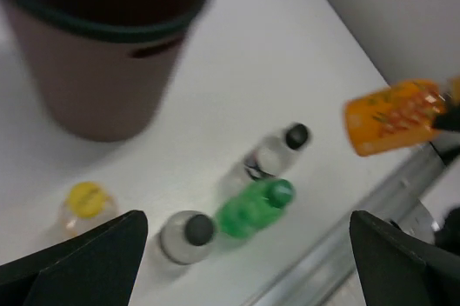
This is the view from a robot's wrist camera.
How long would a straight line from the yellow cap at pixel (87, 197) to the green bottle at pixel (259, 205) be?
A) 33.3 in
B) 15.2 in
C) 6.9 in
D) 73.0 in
C) 6.9 in
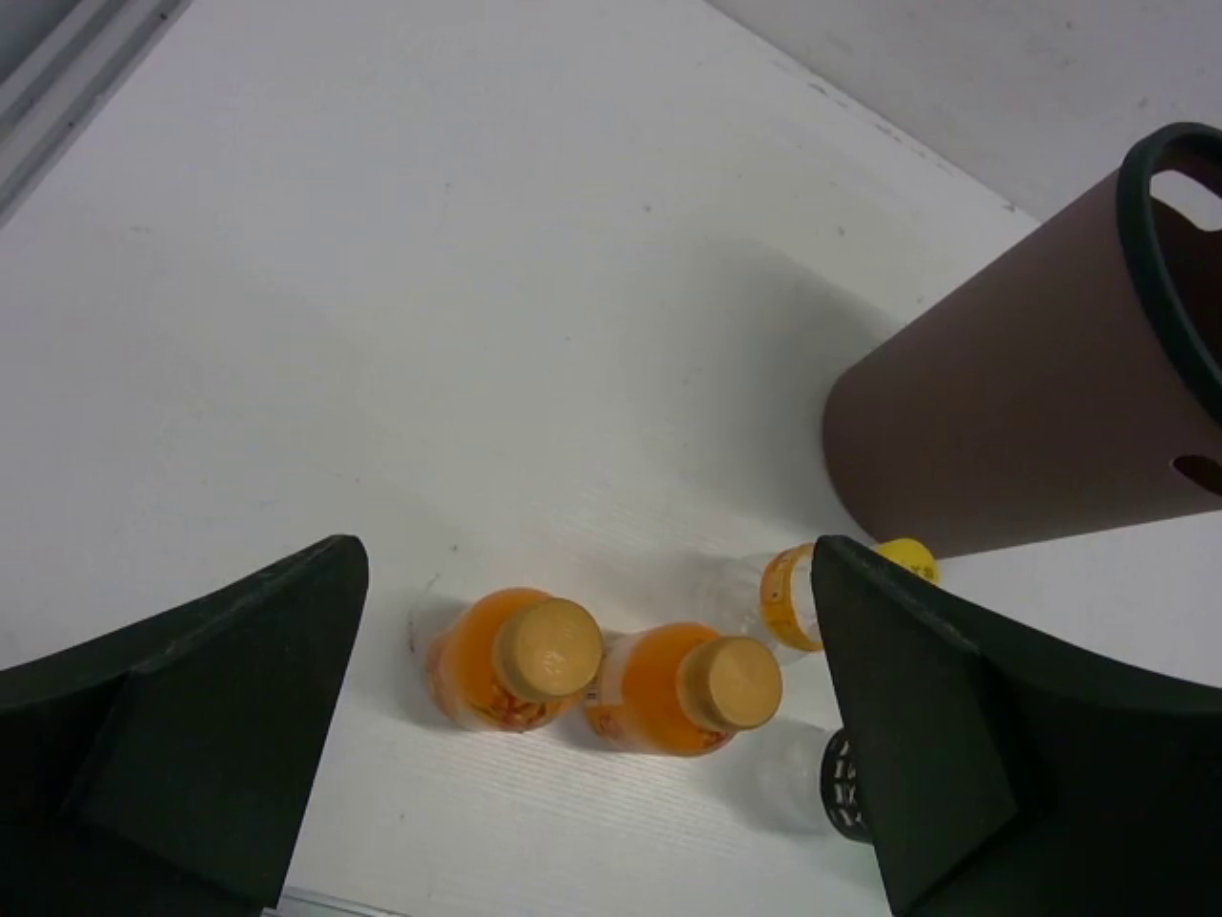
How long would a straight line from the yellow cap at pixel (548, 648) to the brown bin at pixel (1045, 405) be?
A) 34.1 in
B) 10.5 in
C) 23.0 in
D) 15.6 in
B) 10.5 in
